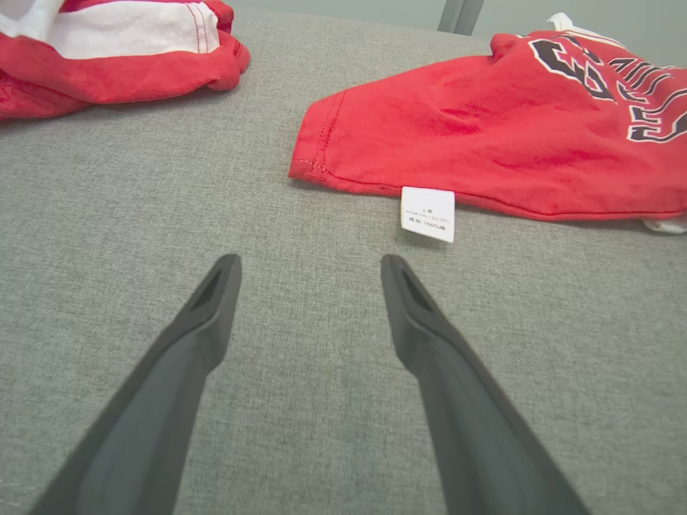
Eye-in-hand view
The camera's distance to the label at <428, 213> comes out to 177 mm.
The distance from the camera to the shorts at <57, 57> is 169 mm.
Point <486, 87> sits 233 mm from the camera.
Seen from the camera, point <136, 147> lies at a depth of 186 mm.
